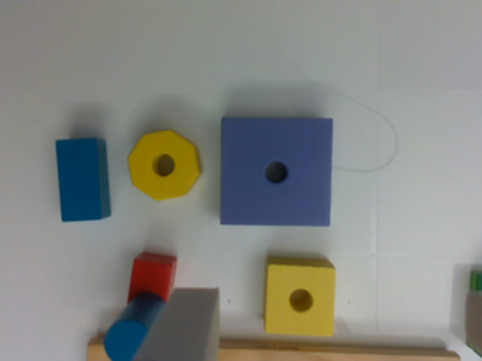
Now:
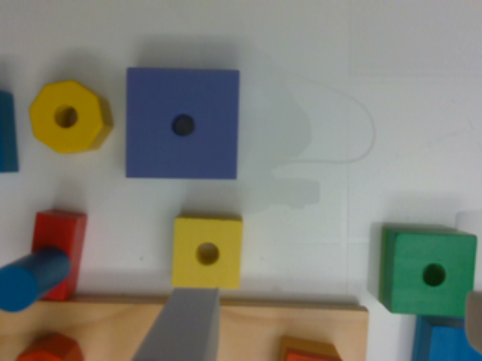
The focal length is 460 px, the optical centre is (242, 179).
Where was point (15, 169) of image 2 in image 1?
[109, 214]
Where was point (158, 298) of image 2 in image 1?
[246, 341]
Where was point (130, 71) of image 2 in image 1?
[224, 121]
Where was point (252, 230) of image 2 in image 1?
[339, 274]
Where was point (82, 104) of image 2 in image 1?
[179, 153]
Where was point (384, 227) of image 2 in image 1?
[473, 271]
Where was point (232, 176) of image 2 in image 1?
[326, 223]
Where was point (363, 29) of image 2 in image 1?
[450, 73]
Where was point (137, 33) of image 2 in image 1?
[226, 81]
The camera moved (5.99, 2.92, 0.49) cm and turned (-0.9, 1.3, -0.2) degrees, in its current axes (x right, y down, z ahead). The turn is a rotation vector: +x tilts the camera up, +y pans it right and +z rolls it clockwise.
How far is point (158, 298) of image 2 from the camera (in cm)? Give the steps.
Match in image 1: (246, 341)
Lens distortion: small
With the camera's turn undone = (246, 341) rotated by (0.9, -1.3, 0.2) degrees = (235, 333)
Disparity in x = 235 - 158 = 77 px
Pixels from centre = 235 - 242 = -7 px
Depth = (focal length * move right - pixels from centre * move ahead) / disparity = (460 * 5.99 - (-7) * 0.49) / 77 = (2755.4 - (-3.43)) / 77 = 2758.83 / 77 = 35.8 cm
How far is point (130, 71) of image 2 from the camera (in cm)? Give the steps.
Match in image 1: (224, 121)
Lens distortion: small
With the camera's turn undone = (224, 121) rotated by (0.9, -1.3, 0.2) degrees = (214, 113)
Disparity in x = 214 - 130 = 84 px
Pixels from centre = 214 - 242 = -28 px
Depth = (focal length * move right - pixels from centre * move ahead) / disparity = (460 * 5.99 - (-28) * 0.49) / 84 = (2755.4 - (-13.72)) / 84 = 2769.12 / 84 = 33.0 cm
